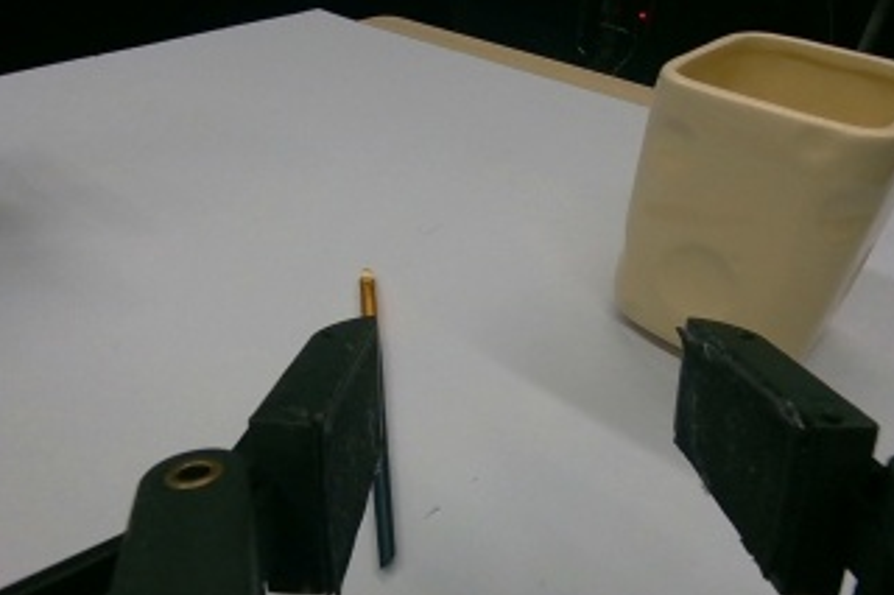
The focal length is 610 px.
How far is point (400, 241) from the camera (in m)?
0.322
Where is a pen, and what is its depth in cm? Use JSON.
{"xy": [384, 523], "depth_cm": 19.3}
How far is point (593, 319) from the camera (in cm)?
27.8
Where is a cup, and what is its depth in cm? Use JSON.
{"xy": [792, 121], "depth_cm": 18.1}
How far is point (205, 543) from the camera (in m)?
0.056
